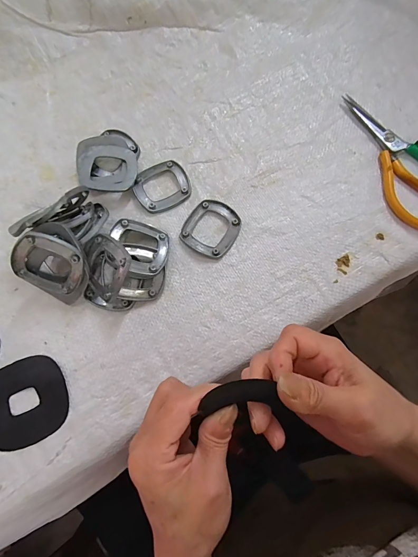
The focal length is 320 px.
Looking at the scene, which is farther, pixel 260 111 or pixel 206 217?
pixel 260 111

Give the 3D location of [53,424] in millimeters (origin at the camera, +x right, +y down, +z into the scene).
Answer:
(-143, 135, 290)

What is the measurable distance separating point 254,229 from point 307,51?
265 mm

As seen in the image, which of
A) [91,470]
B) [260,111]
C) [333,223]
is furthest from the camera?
[260,111]

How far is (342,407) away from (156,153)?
32.4cm

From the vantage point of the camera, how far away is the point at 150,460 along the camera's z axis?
0.618ft

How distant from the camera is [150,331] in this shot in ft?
1.035

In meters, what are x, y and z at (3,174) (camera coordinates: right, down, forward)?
(-0.239, -0.121, 0.367)

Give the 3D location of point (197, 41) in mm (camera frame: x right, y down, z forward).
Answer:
(-15, -317, 422)

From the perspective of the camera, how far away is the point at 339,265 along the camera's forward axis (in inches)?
13.07

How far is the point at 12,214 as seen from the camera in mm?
355

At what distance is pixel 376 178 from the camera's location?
0.359m

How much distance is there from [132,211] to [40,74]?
23.6cm

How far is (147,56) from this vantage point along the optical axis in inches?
16.35

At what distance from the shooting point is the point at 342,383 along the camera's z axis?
206mm

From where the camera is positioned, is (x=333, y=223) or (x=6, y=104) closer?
(x=333, y=223)

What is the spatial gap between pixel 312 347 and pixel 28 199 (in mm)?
342

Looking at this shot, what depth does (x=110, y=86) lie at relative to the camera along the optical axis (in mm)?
403

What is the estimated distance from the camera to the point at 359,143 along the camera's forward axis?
37.0 cm

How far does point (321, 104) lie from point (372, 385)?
0.340 meters

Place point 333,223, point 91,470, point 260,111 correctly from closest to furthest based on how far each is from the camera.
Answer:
point 91,470 < point 333,223 < point 260,111

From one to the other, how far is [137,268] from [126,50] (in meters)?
0.313

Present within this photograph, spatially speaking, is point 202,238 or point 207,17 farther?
point 207,17
